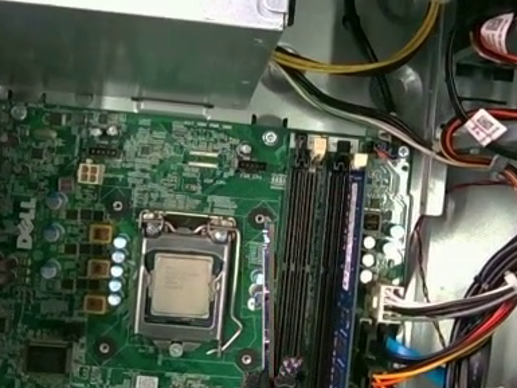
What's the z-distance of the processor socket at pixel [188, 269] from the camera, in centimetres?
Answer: 27.5 centimetres
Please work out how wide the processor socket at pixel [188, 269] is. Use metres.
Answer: 0.050 metres
